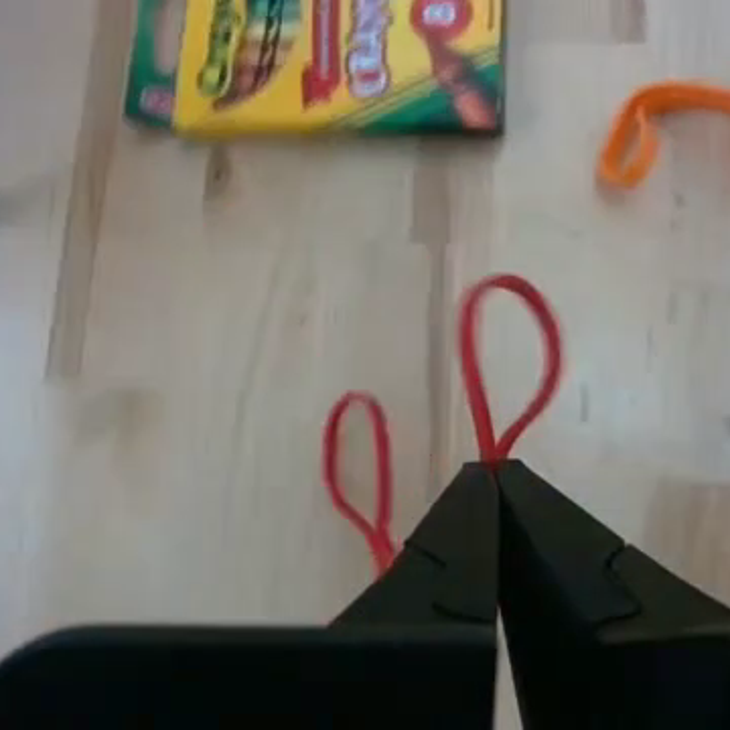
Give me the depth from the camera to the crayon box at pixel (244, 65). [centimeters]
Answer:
approximately 19.5 cm
